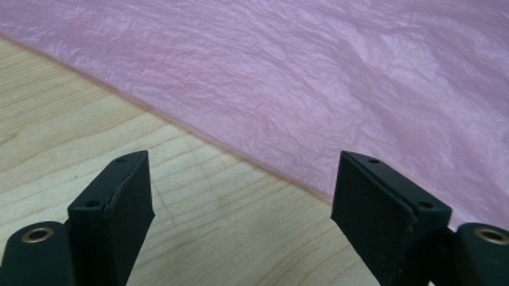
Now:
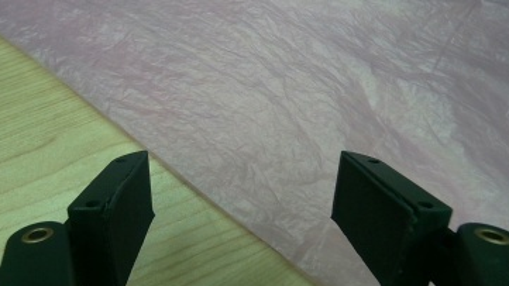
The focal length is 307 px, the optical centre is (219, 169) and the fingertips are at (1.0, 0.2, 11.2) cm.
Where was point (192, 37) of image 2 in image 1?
[192, 20]
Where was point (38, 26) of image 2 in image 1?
[45, 25]
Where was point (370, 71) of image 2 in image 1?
[355, 30]
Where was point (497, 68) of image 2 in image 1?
[460, 15]
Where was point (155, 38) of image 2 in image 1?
[159, 25]
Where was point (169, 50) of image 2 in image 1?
[174, 33]
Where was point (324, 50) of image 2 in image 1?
[312, 18]
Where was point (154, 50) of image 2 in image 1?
[160, 34]
